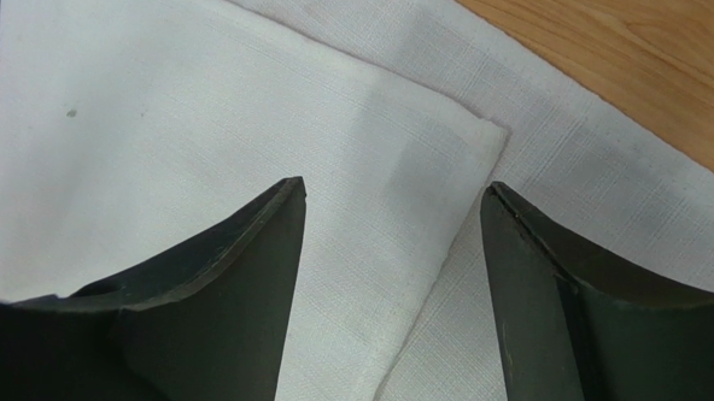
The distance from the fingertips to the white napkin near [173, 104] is 0.15 meters.
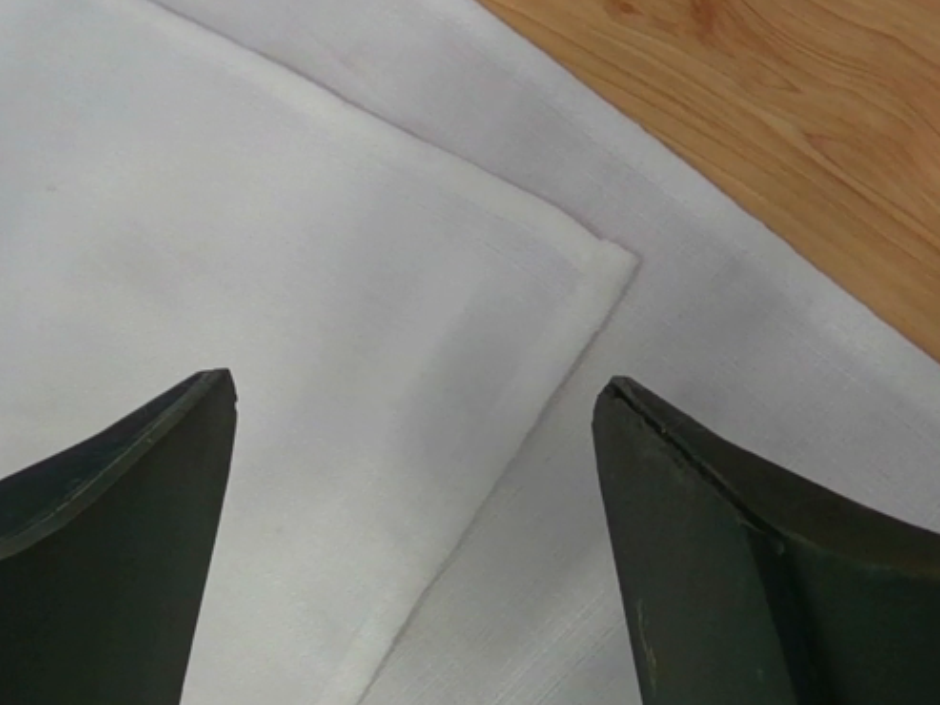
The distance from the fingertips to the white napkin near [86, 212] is 0.15 meters.
